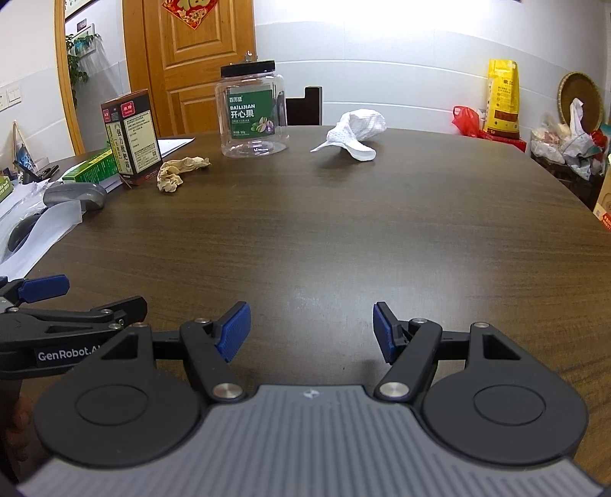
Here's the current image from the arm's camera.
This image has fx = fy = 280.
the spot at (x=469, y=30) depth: 1.29 m
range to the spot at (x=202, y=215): 0.32 m
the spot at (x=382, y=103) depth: 1.73 m
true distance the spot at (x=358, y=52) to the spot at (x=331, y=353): 1.91 m
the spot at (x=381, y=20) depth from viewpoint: 1.38 m
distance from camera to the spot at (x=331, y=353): 0.17 m
